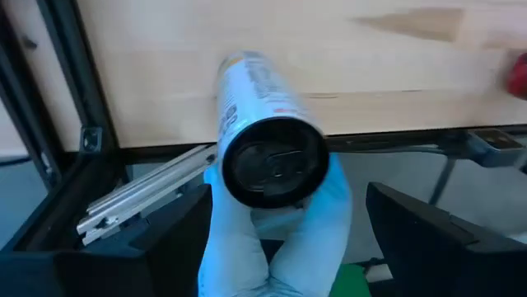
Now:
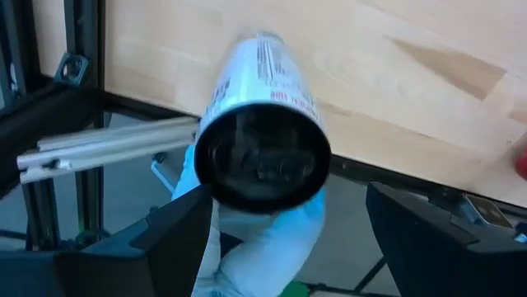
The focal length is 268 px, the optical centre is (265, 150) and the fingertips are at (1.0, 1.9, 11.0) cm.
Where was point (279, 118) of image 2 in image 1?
[282, 127]
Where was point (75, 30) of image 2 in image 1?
[83, 107]
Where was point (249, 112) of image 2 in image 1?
[258, 129]
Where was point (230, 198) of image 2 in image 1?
[257, 202]
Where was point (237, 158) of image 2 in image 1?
[255, 168]
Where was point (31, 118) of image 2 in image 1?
[75, 191]
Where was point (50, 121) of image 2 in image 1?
[88, 189]
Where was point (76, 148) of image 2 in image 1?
[116, 204]
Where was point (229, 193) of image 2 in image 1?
[256, 197]
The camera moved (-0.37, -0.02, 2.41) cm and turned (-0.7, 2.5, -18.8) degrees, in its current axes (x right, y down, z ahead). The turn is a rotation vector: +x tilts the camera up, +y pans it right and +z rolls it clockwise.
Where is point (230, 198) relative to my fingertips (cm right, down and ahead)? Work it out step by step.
Match in image 1: (257, 202)
Lens distortion: small
Corrected for the turn = (257, 202) rotated by (0.7, -2.5, 18.8) degrees = (230, 192)
Shift in y = 192 − 198 = -6 px, too small to triangulate
Estimated depth ≈ 11.7 cm
Right of the camera = (x − centre x) × depth / focal length = (230 − 265) × 11.7 / 268 = -1.5 cm
Down from the camera = (y − centre y) × depth / focal length = (198 − 150) × 11.7 / 268 = 2.1 cm
Offset = (right, down, depth) − fingertips = (-1.5, 2.1, 11.7) − (1.0, 1.9, 11.0) = (-2.5, 0.2, 0.7) cm
Between the fingers? maybe
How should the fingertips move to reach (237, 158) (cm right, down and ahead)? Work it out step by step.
Match in image 1: (255, 168)
Lens distortion: small
Corrected for the turn = (255, 168) rotated by (0.7, -2.5, 18.8) degrees = (239, 159)
Shift in x = 239 − 237 = 2 px, too small to triangulate
Estimated depth ≈ 11.3 cm
Right of the camera = (x − centre x) × depth / focal length = (237 − 265) × 11.3 / 268 = -1.2 cm
Down from the camera = (y − centre y) × depth / focal length = (158 − 150) × 11.3 / 268 = 0.3 cm
Offset = (right, down, depth) − fingertips = (-1.2, 0.3, 11.3) − (1.0, 1.9, 11.0) = (-2.2, -1.6, 0.3) cm
Between the fingers? maybe
